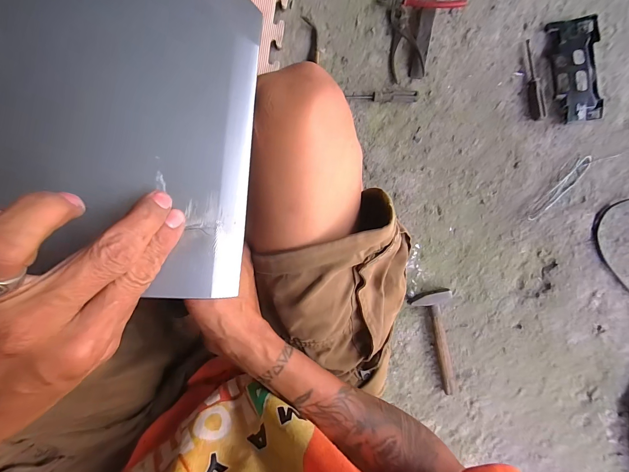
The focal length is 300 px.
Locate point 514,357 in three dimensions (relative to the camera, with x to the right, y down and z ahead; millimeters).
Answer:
(437, 266, 651)

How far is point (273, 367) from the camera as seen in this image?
0.811 feet

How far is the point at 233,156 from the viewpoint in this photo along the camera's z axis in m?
0.215

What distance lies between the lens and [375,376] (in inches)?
13.56

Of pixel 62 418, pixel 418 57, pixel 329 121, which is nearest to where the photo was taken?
pixel 329 121

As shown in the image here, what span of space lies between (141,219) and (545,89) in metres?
0.791

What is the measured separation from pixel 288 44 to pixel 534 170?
57.8cm

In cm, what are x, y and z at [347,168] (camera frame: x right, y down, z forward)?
(2.7, -5.7, 24.8)

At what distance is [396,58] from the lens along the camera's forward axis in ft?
2.037

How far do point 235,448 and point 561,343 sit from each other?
73.0cm

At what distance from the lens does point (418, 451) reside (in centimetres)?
26.2

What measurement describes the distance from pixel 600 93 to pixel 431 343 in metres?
0.629

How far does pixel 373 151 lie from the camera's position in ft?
2.047

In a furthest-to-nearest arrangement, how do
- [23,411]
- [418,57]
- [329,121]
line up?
[418,57]
[329,121]
[23,411]

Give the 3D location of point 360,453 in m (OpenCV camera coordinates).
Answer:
(0.039, 0.187, 0.256)

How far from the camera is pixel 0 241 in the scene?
113 millimetres

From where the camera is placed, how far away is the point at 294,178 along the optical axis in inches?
9.06

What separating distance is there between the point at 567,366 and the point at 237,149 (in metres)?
0.829

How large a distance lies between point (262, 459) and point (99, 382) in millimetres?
171

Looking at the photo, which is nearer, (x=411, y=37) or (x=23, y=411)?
(x=23, y=411)

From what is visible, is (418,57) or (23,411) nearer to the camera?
(23,411)

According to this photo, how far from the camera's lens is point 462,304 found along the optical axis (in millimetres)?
647

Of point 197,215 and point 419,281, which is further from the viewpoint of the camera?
point 419,281
